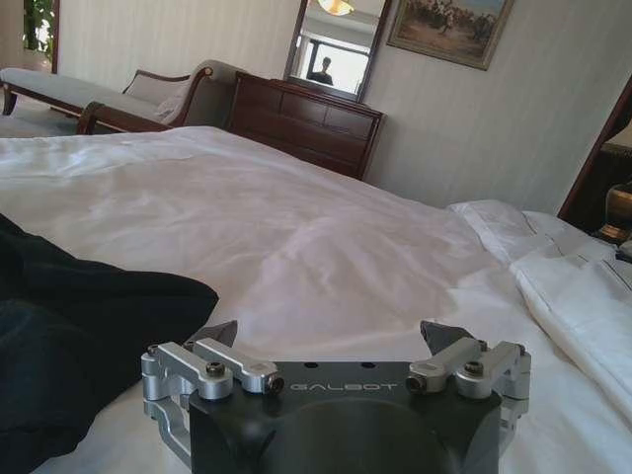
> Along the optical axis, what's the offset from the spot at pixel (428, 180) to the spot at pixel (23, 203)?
-9.0 feet
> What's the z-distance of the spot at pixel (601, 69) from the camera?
9.0 feet
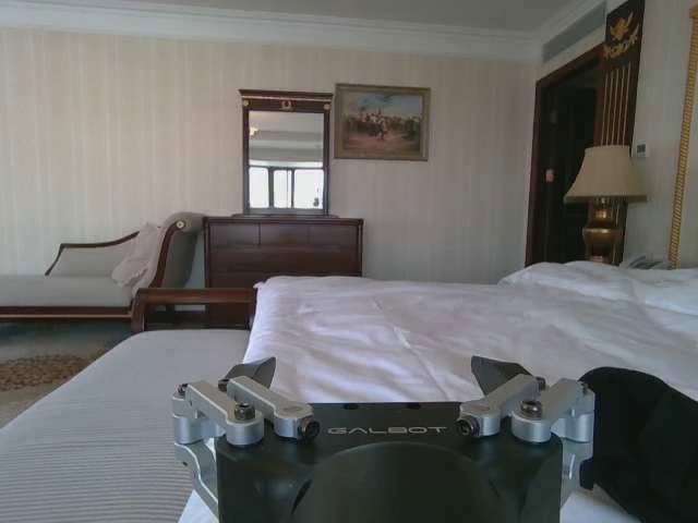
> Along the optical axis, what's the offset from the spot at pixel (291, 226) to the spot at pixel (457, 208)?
2.0 feet
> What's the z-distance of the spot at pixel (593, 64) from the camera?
10.0 feet
